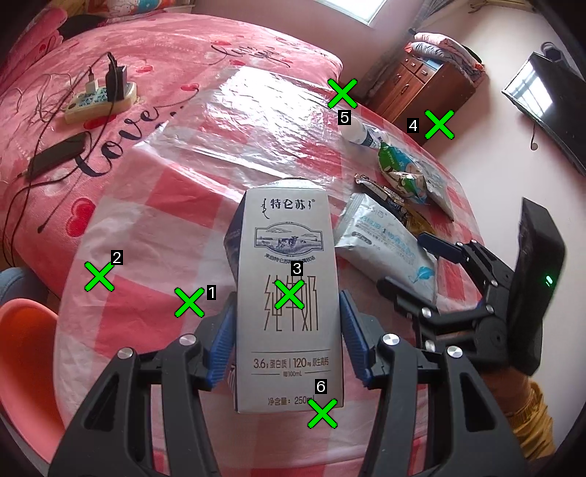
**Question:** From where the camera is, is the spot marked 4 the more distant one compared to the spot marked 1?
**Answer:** Yep.

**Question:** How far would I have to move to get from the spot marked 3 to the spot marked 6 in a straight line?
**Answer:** 4.0 inches.

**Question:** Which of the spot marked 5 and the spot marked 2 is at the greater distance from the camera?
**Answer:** The spot marked 5.

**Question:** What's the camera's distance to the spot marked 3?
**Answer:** 4.2 inches.

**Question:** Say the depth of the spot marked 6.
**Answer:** 4.8 inches.

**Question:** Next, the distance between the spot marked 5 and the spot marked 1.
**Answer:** 99.9 inches.

